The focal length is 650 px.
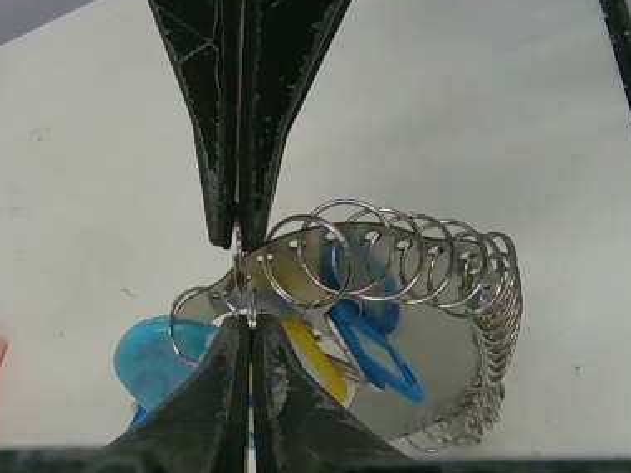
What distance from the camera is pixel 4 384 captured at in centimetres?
42.9

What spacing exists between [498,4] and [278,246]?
31.4 centimetres

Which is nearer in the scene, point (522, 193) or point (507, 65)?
point (522, 193)

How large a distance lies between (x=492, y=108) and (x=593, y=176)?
0.236ft

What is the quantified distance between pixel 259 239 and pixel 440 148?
0.780 feet

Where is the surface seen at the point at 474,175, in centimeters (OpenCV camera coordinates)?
(8.3, -3.2, 35.0)

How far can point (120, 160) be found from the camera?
497 mm

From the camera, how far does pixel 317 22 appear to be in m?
0.110

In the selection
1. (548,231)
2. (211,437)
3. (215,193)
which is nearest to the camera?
(211,437)

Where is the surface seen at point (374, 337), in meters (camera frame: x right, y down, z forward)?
(0.015, 0.026, 0.169)

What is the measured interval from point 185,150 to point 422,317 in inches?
12.83

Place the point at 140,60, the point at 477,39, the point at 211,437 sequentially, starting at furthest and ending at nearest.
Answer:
the point at 140,60 > the point at 477,39 > the point at 211,437

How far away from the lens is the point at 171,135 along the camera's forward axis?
0.485m

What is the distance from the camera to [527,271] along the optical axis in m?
0.311

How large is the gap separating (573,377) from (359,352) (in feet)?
0.493

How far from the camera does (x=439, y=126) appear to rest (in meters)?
0.377

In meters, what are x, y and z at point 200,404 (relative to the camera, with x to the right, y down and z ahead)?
(-0.017, 0.024, 0.092)

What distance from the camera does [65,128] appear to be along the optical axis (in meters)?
0.558

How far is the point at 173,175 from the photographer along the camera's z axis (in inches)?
18.13

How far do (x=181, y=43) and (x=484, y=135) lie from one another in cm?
27.3

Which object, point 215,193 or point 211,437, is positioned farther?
point 215,193

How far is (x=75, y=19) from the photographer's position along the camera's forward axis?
2.161 feet

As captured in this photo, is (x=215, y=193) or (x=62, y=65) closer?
(x=215, y=193)
